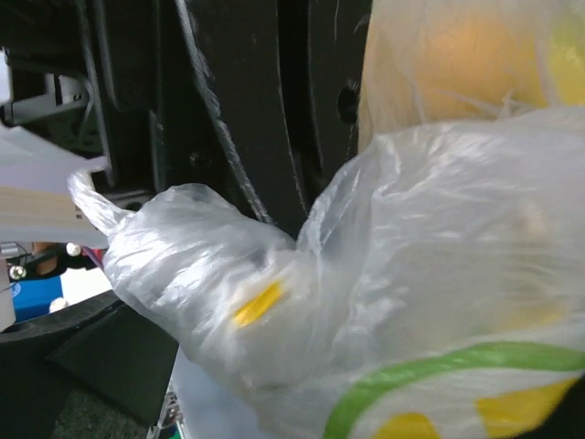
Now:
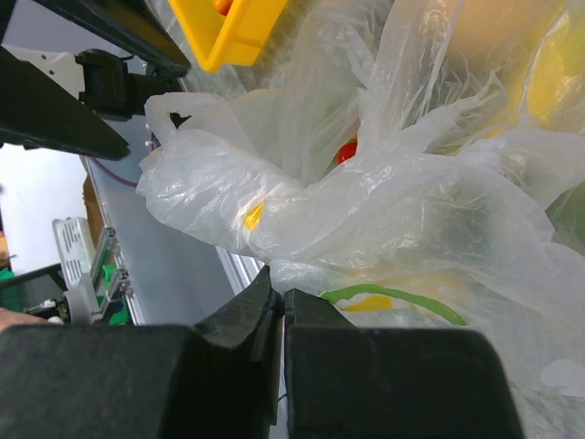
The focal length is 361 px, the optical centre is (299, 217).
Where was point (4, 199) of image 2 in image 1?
hidden
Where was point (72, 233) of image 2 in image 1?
hidden
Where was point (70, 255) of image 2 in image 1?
hidden
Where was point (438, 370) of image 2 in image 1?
on the gripper
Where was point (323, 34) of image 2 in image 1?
hidden
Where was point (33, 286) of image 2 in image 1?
hidden
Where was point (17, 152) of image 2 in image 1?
[83, 270]
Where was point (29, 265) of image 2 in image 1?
hidden
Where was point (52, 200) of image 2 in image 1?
hidden
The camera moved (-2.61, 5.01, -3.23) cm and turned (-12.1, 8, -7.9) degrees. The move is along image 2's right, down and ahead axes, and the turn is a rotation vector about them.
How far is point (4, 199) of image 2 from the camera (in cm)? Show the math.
Match in image 1: hidden, so can't triangulate
Estimated depth ~ 231.4 cm
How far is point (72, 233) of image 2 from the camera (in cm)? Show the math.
Match in image 1: hidden, so can't triangulate
Estimated depth ~ 160.3 cm
